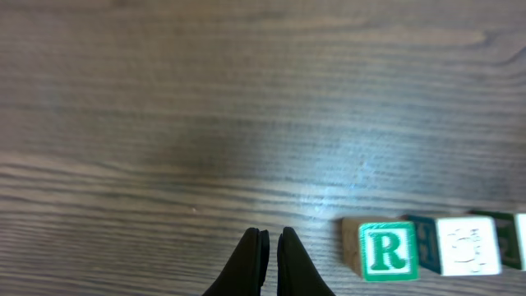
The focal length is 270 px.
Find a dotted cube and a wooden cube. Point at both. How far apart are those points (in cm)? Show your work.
Dotted cube: at (510, 222), depth: about 14.7 cm
Wooden cube: at (380, 255), depth: about 13.9 cm
Difference in the image plane: about 7.7 cm
Depth difference = 14.7 - 13.9 = 0.8 cm
Distance = sqrt(difference in the image plane^2 + depth difference^2) = sqrt(7.7^2 + 0.8^2) = 7.7 cm
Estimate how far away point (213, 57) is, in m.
0.19
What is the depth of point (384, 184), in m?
0.17
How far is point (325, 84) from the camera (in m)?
0.19
